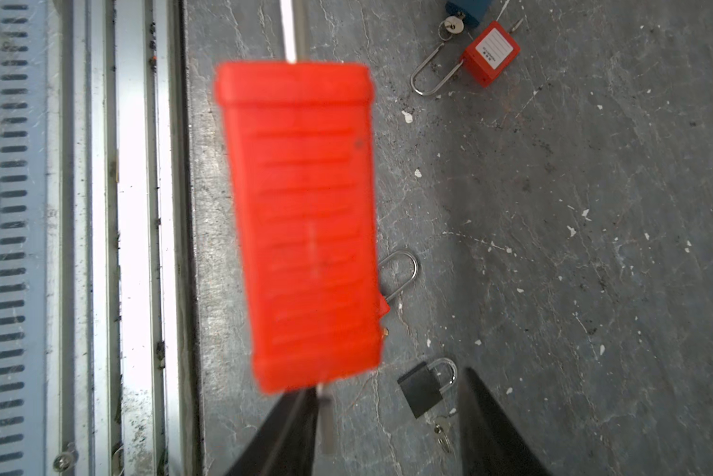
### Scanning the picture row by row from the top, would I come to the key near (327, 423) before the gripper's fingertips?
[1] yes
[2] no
2

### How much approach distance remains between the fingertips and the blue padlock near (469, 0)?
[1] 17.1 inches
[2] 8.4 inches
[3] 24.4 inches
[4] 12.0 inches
4

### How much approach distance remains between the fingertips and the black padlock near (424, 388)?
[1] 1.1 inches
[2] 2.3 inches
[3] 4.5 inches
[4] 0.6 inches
3

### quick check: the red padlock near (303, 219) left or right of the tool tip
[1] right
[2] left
2

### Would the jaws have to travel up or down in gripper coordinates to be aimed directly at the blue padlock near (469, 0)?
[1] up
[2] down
1

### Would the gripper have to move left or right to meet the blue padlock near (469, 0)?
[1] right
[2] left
1

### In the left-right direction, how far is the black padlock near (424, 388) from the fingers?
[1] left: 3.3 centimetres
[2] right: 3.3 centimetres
2

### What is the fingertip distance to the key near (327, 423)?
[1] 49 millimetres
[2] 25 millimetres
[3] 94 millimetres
2

